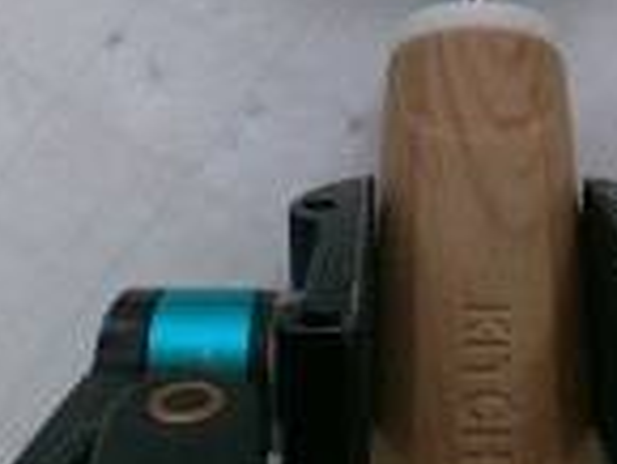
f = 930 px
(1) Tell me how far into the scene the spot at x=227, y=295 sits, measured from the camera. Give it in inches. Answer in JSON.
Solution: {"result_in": 3.2}
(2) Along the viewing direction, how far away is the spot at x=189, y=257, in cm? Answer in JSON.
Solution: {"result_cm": 12.5}
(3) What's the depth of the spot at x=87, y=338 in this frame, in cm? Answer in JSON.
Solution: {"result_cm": 12.3}
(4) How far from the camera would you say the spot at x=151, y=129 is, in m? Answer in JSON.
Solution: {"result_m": 0.133}
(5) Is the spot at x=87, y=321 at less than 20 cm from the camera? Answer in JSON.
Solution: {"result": true}
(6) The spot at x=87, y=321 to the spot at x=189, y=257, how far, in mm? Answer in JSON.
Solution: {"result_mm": 15}
